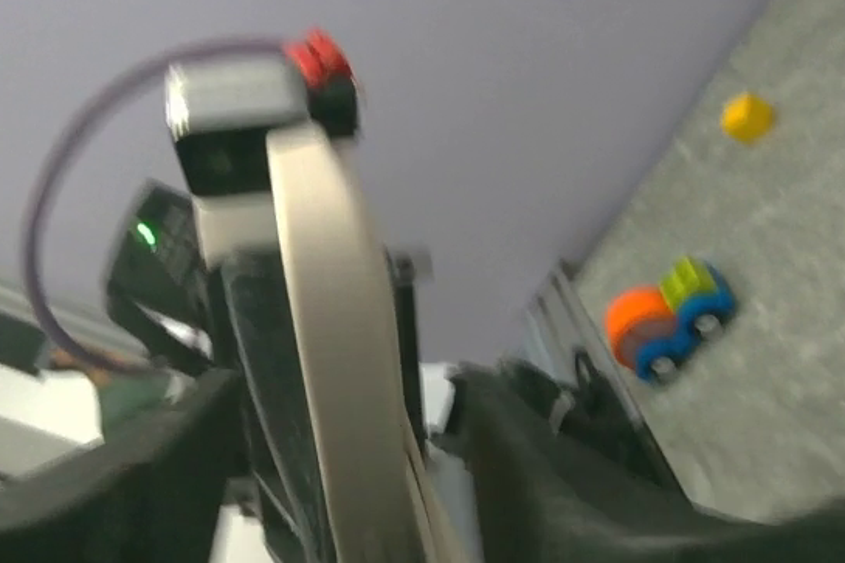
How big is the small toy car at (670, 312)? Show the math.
Real size ≈ 9.8 cm
Opposite edges: (618, 361), (716, 270)
Size in the image = √((716 - 618)² + (361 - 270)²) = 134 px
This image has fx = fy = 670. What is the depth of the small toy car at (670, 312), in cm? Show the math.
Depth = focal length · real size / size in the image = 670 · 9.8 / 134 = 49.0 cm
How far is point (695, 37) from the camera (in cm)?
65.4
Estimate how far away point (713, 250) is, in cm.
53.5
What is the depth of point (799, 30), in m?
0.55
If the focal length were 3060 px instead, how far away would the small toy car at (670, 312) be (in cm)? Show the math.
Depth = focal length · real size / size in the image = 3060 · 9.8 / 134 = 223.8 cm
